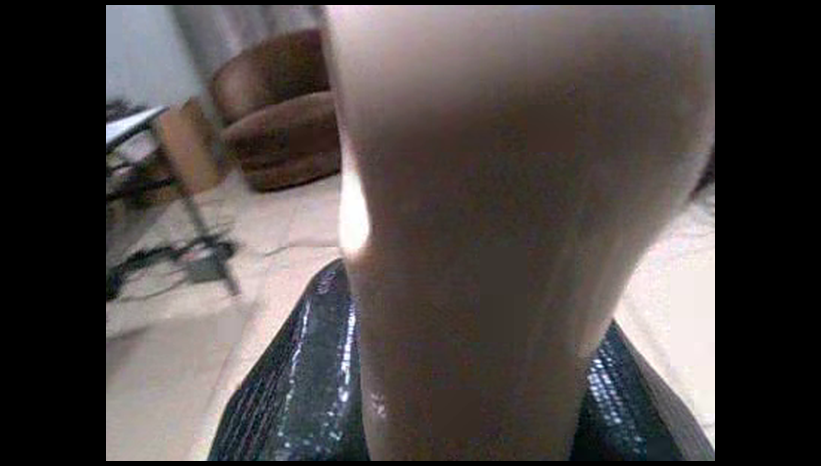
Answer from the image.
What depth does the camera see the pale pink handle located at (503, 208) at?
0.050 meters
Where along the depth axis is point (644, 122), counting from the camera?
0.050 meters
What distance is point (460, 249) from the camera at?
0.052 meters
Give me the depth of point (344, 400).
0.057 meters
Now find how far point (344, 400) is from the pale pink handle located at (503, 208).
0.024 meters
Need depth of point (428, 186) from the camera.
0.050 meters
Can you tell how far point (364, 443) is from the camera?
0.057 meters
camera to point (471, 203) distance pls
0.049 meters
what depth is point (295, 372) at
0.060 meters
